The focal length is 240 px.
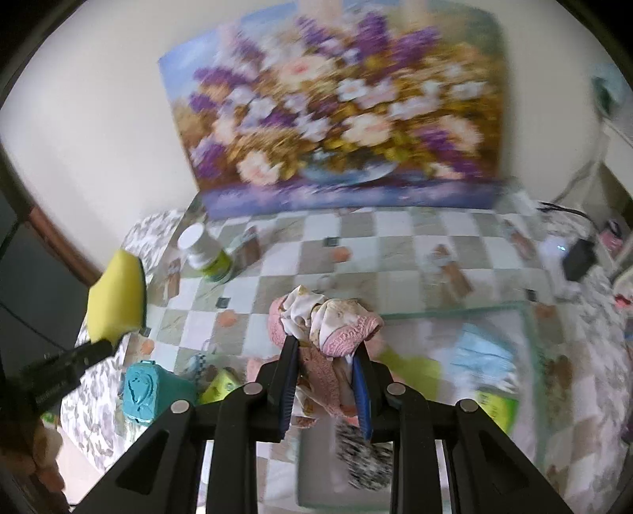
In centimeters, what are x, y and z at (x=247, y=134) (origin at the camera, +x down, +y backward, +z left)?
(-25.6, -36.3, 13.0)

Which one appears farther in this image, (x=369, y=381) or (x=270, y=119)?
(x=270, y=119)

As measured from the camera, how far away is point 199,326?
36.0cm

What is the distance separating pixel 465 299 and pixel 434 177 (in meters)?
0.220

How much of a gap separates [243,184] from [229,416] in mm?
456

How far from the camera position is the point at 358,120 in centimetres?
32.7

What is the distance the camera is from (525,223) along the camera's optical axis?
13.59 inches

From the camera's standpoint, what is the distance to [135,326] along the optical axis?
14.0 centimetres

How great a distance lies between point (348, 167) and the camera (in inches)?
15.29

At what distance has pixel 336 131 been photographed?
1.135 feet

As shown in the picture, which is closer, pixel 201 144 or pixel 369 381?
pixel 369 381

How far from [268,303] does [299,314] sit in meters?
0.250

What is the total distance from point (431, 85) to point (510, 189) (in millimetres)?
304

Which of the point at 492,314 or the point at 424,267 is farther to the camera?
the point at 424,267

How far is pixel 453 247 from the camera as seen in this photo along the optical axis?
34.8cm

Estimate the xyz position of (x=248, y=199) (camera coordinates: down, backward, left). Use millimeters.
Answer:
(-159, -460, 146)

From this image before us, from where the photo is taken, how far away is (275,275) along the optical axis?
386mm

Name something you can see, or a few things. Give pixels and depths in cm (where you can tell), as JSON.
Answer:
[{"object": "clear tray", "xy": [495, 356]}, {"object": "flower painting", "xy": [340, 114], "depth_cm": 32.4}, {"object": "green packet", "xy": [222, 385], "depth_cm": 26.8}, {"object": "black-and-white speckled cloth", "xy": [364, 459], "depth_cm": 20.9}, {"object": "white jar", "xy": [202, 249], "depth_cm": 33.1}, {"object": "checkered tablecloth", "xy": [396, 245], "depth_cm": 37.2}]
